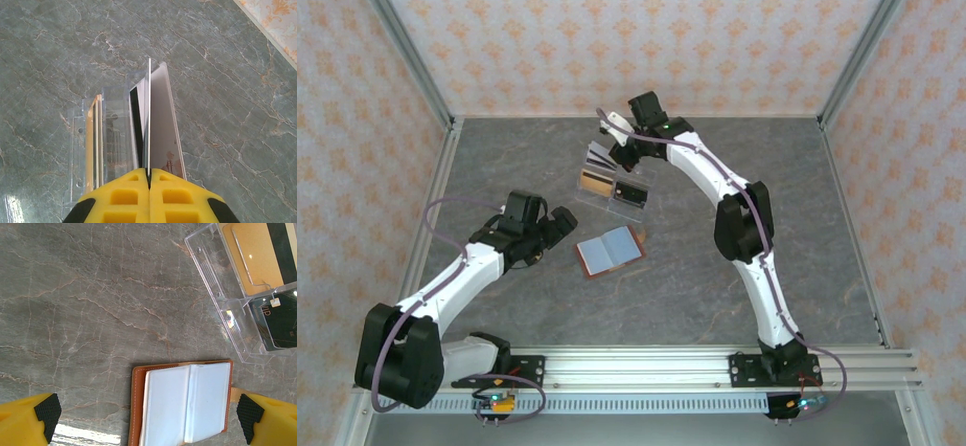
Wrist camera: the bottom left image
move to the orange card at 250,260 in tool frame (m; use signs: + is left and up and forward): (-0.108, +0.059, +0.141)
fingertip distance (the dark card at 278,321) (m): 0.217
